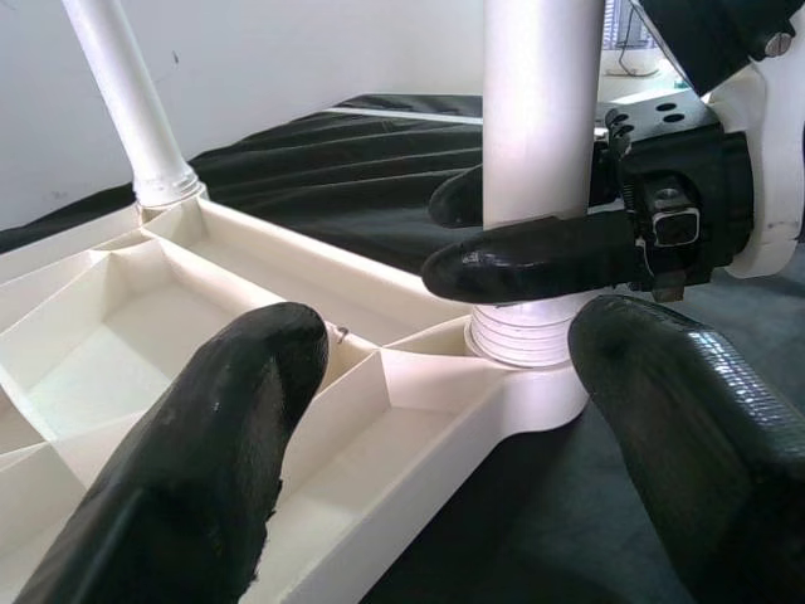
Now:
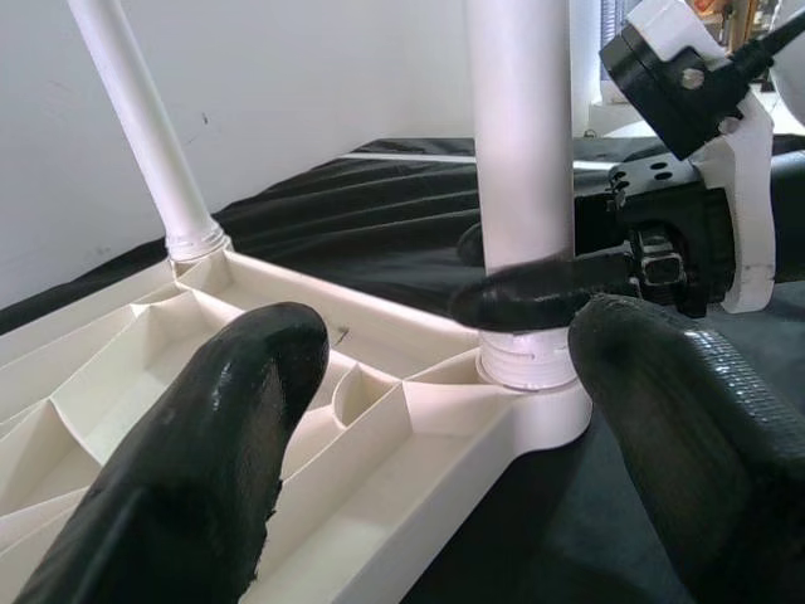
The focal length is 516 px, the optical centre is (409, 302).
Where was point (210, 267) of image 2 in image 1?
[181, 215]
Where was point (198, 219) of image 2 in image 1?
[169, 162]
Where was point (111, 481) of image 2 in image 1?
on the gripper
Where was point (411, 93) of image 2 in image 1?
[399, 48]
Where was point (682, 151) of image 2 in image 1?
moved
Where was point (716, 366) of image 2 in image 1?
on the gripper
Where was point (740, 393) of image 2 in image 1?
on the gripper
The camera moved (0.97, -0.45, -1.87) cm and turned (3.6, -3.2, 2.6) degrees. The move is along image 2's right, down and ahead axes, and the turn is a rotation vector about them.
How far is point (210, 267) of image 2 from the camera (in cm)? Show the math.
In image 1: (181, 215)
Lens distortion: small
Corrected for the turn = (181, 215) rotated by (-3.6, 3.2, -2.6) degrees = (213, 259)
Shift in y = 259 - 267 = -8 px, too small to triangulate
Depth ≈ 39.2 cm
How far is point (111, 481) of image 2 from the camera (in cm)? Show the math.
In image 1: it moves with the camera, so can't triangulate
Depth ≈ 6.0 cm
